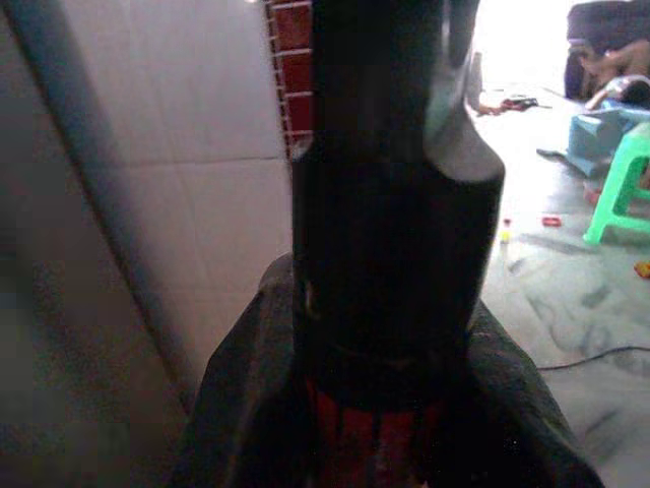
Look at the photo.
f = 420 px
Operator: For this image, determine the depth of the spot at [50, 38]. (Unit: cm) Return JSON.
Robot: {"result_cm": 54.5}
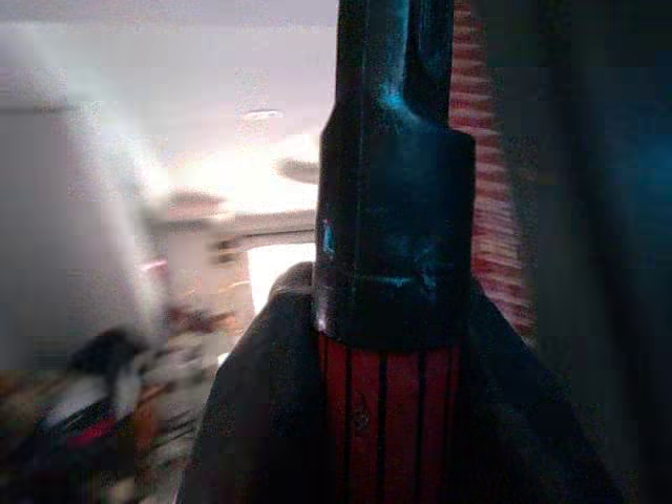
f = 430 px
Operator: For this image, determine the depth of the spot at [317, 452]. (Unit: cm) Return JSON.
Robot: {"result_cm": 5.9}
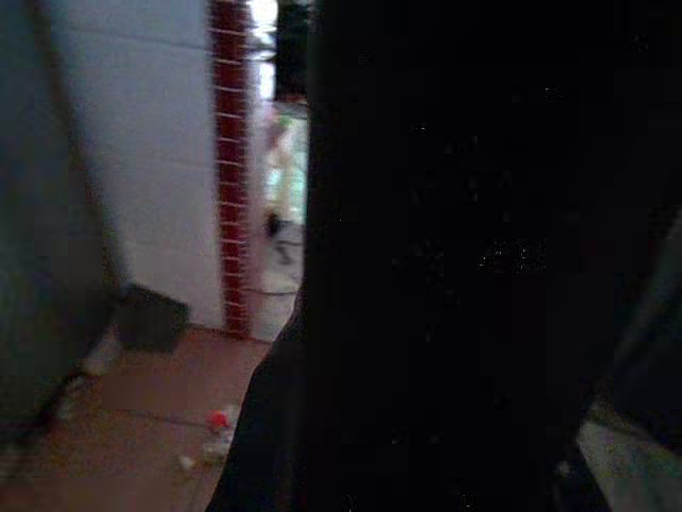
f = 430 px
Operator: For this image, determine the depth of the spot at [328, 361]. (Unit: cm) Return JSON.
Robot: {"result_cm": 6.0}
